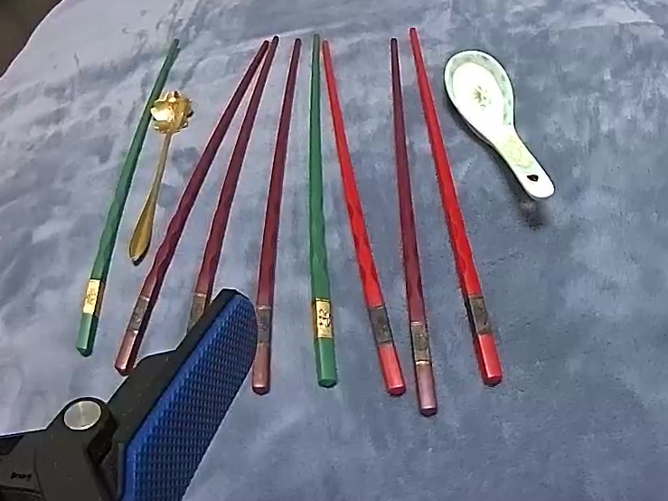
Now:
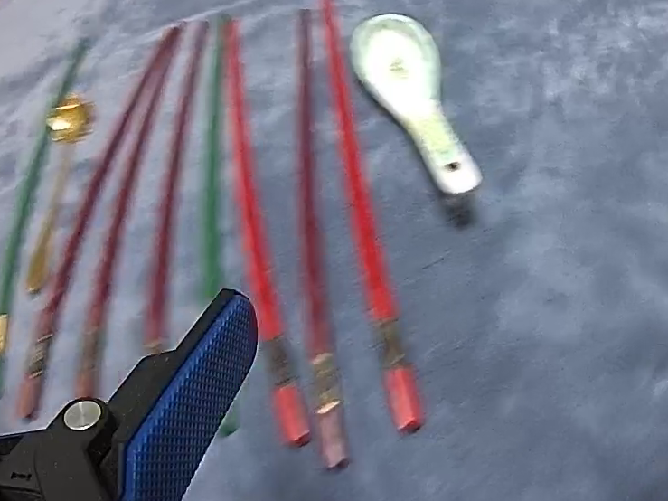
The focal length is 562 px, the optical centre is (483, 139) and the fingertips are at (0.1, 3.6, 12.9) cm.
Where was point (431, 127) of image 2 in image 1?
[511, 147]
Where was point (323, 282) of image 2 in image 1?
[417, 266]
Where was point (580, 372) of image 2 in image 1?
[628, 345]
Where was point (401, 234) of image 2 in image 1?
[485, 231]
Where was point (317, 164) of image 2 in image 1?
[411, 170]
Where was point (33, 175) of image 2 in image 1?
[133, 158]
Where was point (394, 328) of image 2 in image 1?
[479, 304]
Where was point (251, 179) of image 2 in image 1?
[352, 179]
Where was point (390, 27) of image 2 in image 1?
[474, 62]
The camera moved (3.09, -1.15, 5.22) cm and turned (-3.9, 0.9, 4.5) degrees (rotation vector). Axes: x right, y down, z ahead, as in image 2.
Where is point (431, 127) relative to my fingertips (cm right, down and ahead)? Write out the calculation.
Match in image 1: (511, 147)
Lens distortion: small
Without the rotation = (511, 147) rotated by (3.9, -0.9, -4.5) degrees = (501, 107)
Shift in x = 501 - 431 = 70 px
Pixels from centre = 501 - 483 = 18 px
Depth = (focal length * move right - pixels from centre * move ahead) / shift = (562 * 3.09 - 18 * 5.22) / 70 = (1736.58 - 93.96) / 70 = 1642.62 / 70 = 23.5 cm
Right of the camera = (x - centre x) * depth / focal length = (431 - 483) * 23.5 / 562 = -2.2 cm
Down from the camera = (y - centre y) * depth / focal length = (127 - 139) * 23.5 / 562 = -0.5 cm
Offset = (right, down, depth) - fingertips = (-2.2, -0.5, 23.5) - (0.1, 3.6, 12.9) = (-2.3, -4.1, 10.6) cm
If I closed now, would that point be between the fingertips? no
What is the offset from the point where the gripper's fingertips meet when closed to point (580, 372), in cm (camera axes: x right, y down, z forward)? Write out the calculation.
Match in image 1: (628, 345)
Lens distortion: noticeable, but triangulation still works here
Without the rotation = (628, 345) rotated by (3.9, -0.9, -4.5) degrees = (629, 291)
Shift in y = 291 - 372 = -81 px
Pixels from centre = 291 - 139 = 152 px
Depth = (focal length * move down - pixels from centre * move ahead) / shift = (562 * (-1.15) - 152 * 5.22) / (-81) = (-646.3 - 793.44) / (-81) = -1439.74 / (-81) = 17.8 cm
Right of the camera: about 3.3 cm
Down from the camera: about 7.9 cm
Offset = (right, down, depth) - fingertips = (3.3, 7.9, 17.8) - (0.1, 3.6, 12.9) = (3.2, 4.3, 4.9) cm
If I closed now, would that point be between the fingertips? no
